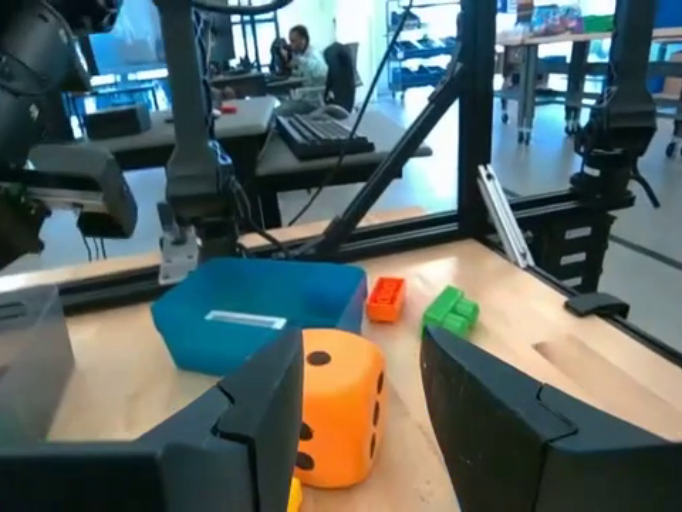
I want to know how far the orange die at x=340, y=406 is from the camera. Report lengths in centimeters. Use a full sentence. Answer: The orange die at x=340, y=406 appears at a camera distance of 27.9cm.
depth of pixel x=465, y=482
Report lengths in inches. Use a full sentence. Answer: Measured from the camera, pixel x=465, y=482 is 3.2in away.
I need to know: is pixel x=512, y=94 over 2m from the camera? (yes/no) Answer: Yes
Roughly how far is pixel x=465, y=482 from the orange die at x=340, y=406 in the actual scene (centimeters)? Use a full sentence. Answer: Pixel x=465, y=482 and the orange die at x=340, y=406 sit about 20.5cm from each other.
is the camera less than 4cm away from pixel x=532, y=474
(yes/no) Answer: No
